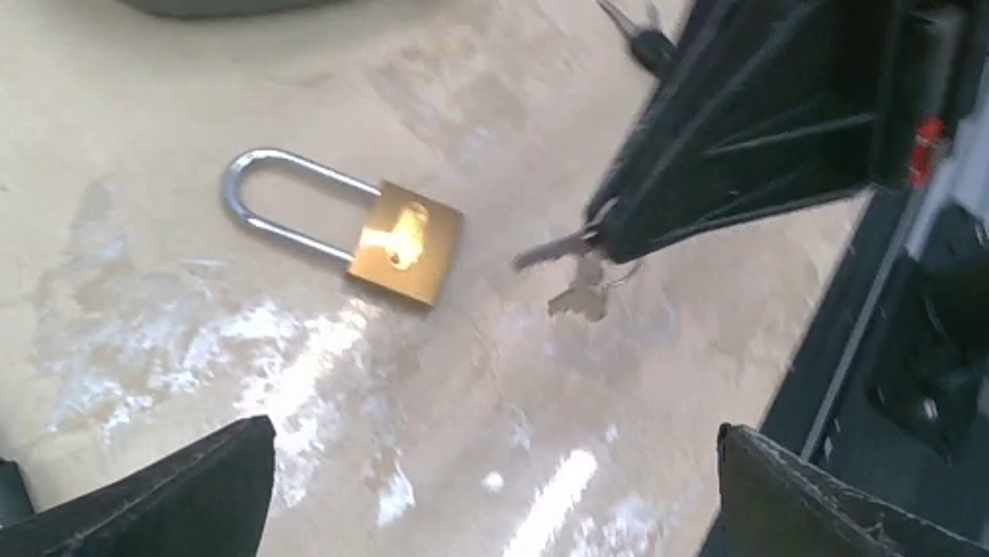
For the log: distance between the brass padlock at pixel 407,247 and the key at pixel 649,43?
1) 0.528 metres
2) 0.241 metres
2)
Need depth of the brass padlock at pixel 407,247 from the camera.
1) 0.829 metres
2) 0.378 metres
2)
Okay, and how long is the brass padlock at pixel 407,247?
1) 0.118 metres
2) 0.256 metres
1)
